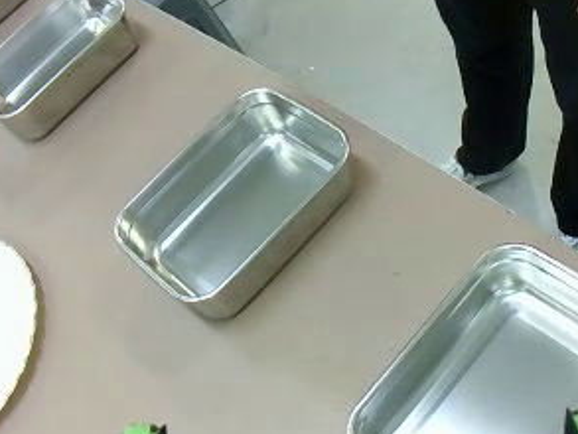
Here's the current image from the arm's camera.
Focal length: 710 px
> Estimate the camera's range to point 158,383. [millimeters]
551 mm
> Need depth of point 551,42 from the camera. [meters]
0.971 m
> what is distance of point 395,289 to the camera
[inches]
21.1 in
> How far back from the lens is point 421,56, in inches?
73.4 in
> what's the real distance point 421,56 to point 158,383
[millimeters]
1502 mm
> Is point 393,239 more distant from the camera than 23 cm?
Yes
